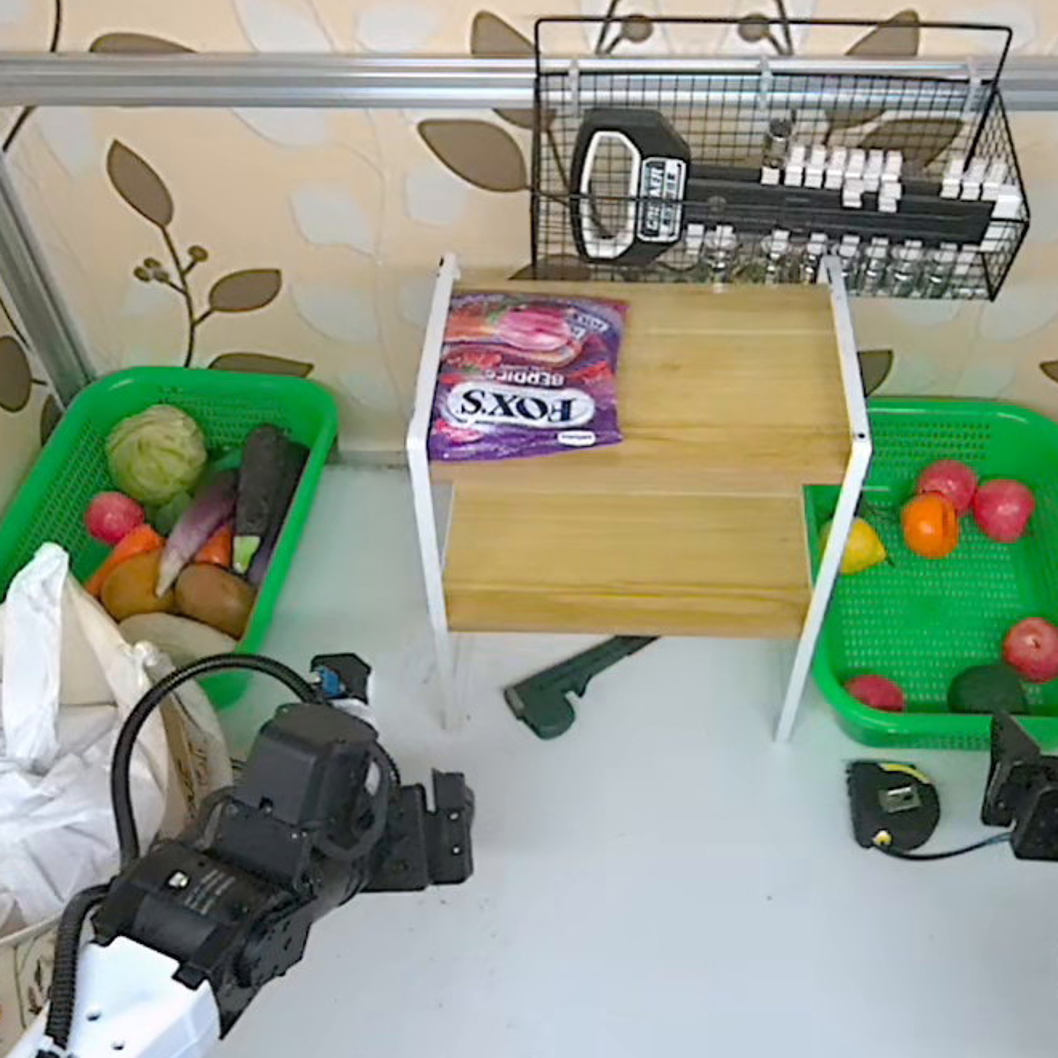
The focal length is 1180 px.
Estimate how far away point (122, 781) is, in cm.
66.8
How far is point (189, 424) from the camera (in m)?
1.148
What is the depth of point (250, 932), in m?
0.551
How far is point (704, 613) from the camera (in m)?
0.903
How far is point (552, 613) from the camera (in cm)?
90.3
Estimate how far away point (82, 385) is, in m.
1.161
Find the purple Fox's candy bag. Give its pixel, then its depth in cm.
(502, 385), 78.0 cm
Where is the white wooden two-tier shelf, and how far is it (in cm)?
(582, 459), 76.4 cm
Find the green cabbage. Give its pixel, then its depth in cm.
(154, 452), 112.5 cm
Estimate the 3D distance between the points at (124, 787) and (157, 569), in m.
0.418
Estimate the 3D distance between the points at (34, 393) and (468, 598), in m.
0.531
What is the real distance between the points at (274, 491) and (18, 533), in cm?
22.5
